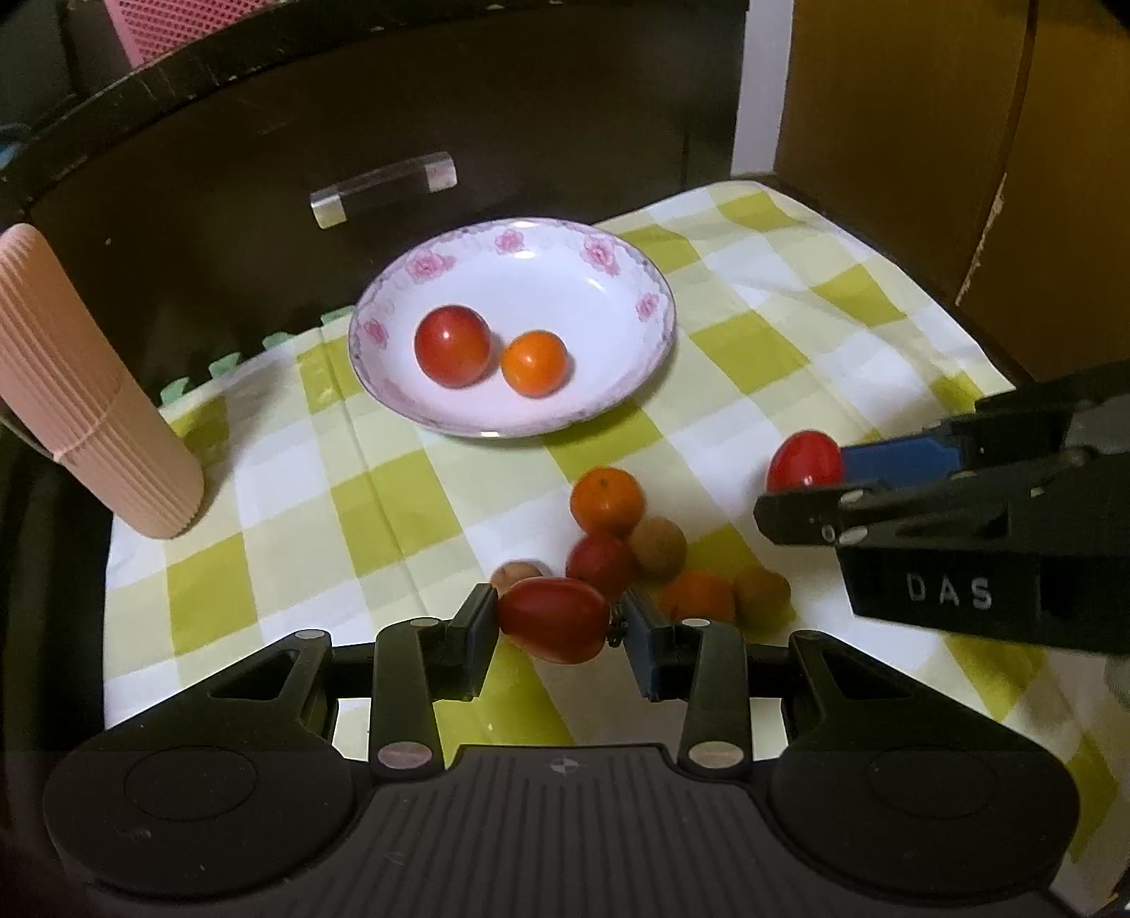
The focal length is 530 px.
If you pan a magnifier upward starting at the photo's bottom edge, which of the small orange at [535, 362] or the small tomato at [599, 563] does it pass over first?
Options: the small orange | the small tomato
Answer: the small tomato
Would it be incorrect to say the small tomato at [599, 563] sits farther from the lens than the oblong red tomato at [555, 618]?
Options: yes | no
Answer: no
